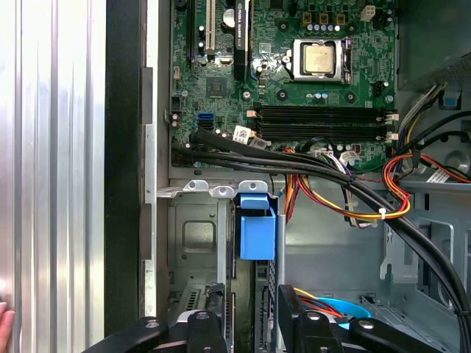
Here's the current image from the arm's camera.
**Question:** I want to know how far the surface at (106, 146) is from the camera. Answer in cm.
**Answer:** 15.5 cm or so.

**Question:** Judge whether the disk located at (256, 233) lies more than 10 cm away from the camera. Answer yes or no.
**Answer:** yes

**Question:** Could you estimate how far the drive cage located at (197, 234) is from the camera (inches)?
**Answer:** The camera is 13.0 in from the drive cage located at (197, 234).

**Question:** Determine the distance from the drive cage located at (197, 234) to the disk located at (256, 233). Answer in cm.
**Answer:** They're about 16.7 cm apart.

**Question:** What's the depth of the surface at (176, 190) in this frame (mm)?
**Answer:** Its depth is about 179 mm.

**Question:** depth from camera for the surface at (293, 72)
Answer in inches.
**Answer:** Its depth is about 12.3 in.

